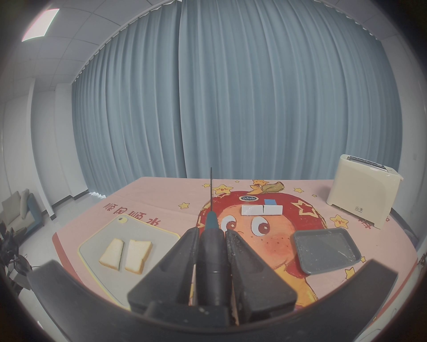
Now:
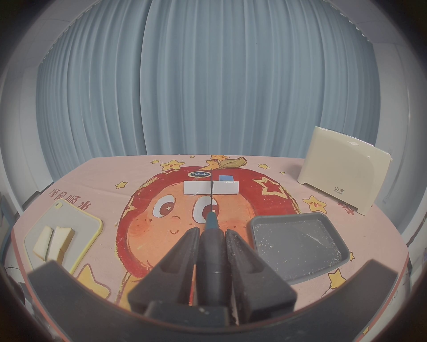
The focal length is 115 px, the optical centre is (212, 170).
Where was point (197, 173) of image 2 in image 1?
[246, 197]
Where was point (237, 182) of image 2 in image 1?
[281, 206]
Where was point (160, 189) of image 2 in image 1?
[220, 210]
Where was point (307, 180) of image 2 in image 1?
[334, 201]
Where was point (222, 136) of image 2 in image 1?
[256, 158]
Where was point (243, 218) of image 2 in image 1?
[287, 232]
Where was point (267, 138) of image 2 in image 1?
[298, 158]
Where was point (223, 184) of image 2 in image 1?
[270, 207]
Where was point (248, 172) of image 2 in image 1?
[286, 196]
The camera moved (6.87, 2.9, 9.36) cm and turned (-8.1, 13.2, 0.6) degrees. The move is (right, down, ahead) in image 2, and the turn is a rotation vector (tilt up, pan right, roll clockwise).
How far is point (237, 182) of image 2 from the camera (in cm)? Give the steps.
Match in image 1: (281, 206)
Lens distortion: too large to triangulate
Depth by eye: about 24.2 cm
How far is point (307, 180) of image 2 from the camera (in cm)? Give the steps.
Match in image 1: (334, 201)
Lens distortion: too large to triangulate
Depth by eye: about 26.3 cm
